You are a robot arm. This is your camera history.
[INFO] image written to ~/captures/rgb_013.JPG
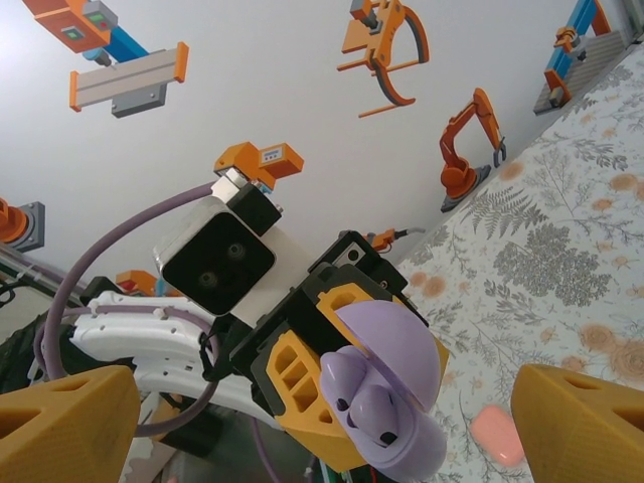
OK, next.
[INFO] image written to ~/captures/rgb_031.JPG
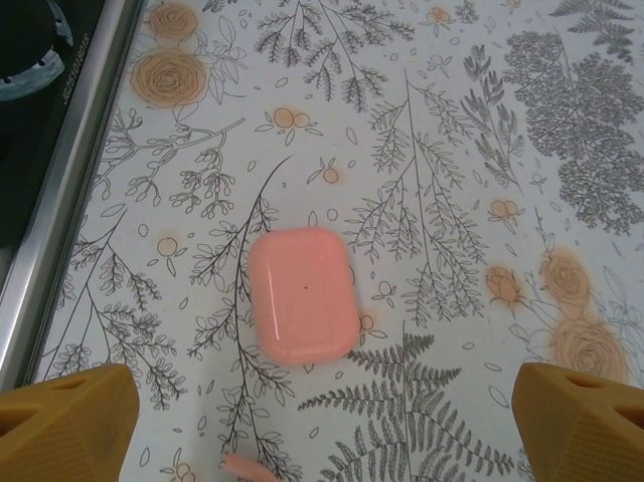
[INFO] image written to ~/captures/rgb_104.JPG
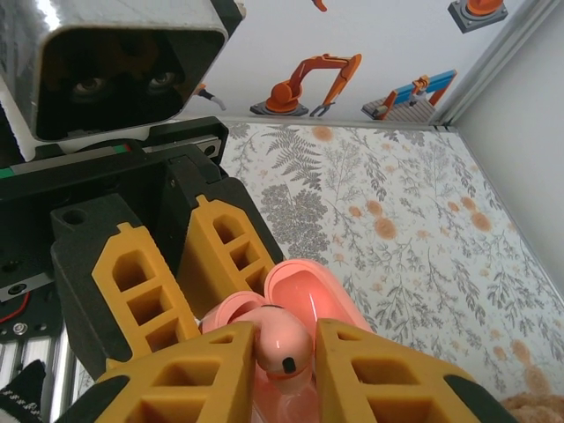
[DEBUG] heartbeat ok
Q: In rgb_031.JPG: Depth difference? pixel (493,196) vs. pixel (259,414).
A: 60mm
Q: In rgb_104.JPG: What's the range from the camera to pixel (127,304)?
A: 96mm
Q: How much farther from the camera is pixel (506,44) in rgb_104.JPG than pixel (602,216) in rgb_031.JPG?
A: 423mm
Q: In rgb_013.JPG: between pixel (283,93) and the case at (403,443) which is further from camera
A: Pixel (283,93)
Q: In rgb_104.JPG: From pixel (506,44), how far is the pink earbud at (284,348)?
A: 797mm
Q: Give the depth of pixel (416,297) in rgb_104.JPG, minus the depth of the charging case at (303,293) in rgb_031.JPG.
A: 341mm
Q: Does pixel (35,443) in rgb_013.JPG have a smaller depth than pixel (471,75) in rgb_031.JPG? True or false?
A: True
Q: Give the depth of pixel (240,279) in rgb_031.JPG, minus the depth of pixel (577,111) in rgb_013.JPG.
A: -456mm
